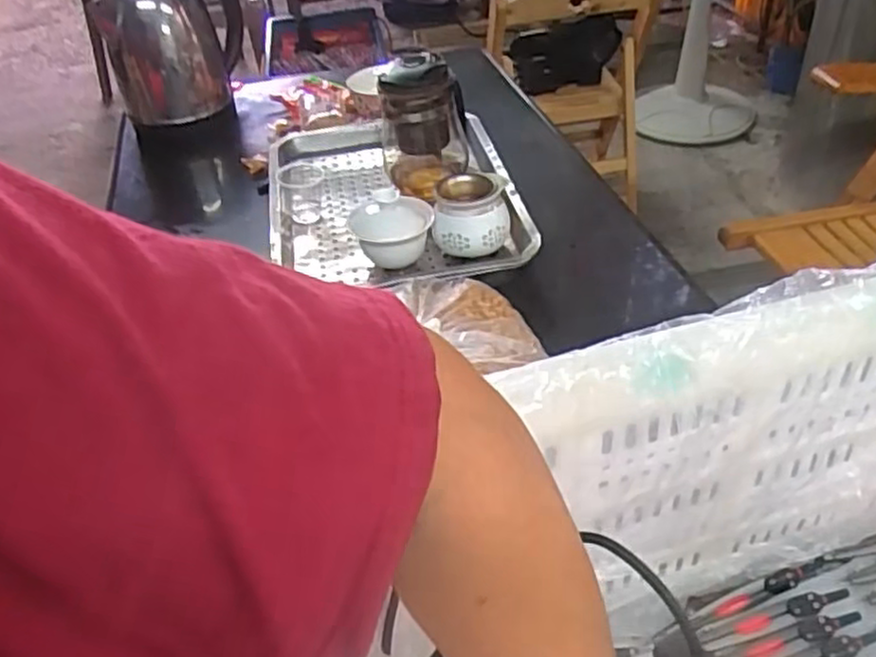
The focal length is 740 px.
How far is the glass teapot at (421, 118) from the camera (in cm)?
81.5
